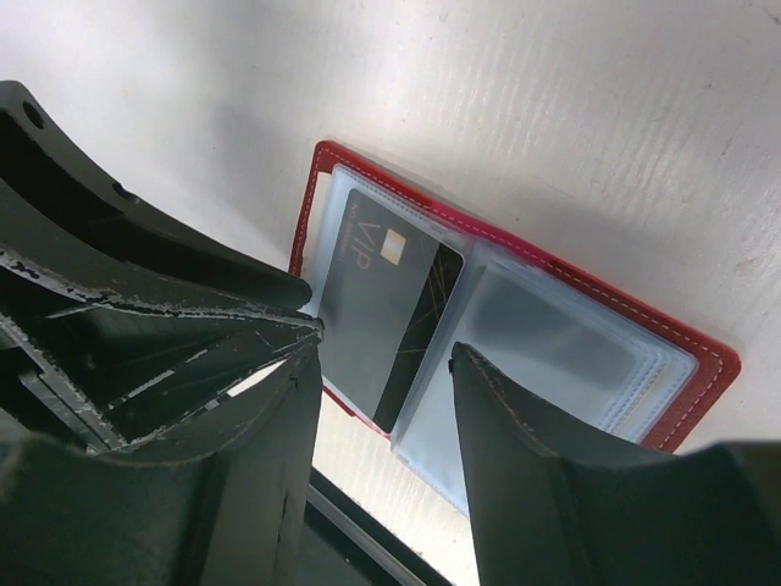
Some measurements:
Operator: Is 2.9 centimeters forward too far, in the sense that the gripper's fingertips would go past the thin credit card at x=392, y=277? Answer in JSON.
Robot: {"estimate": false}
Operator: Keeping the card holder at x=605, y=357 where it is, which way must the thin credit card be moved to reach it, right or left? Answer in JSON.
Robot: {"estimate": "right"}
